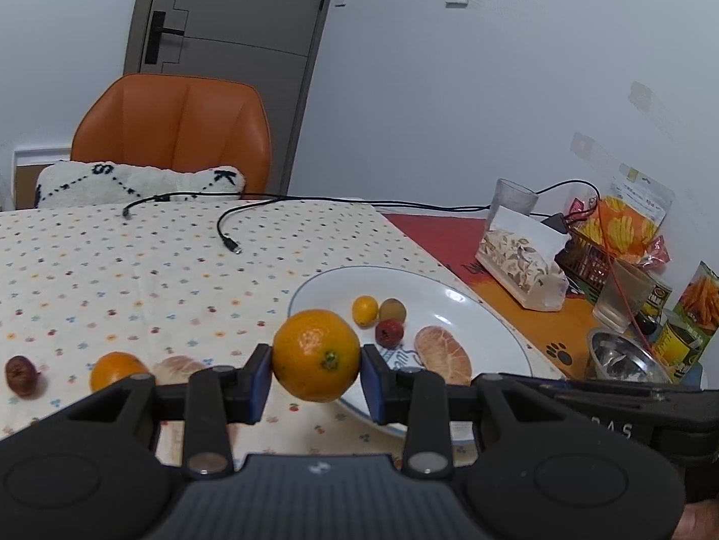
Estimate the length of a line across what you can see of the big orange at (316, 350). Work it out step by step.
Physical span ≈ 3.9 cm
Endpoints: (313, 402), (319, 309)
Span in pixels = √((319 − 313)² + (402 − 309)²) = 93 px
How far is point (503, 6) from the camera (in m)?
0.792
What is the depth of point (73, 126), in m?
1.293
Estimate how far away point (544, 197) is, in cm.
79.9
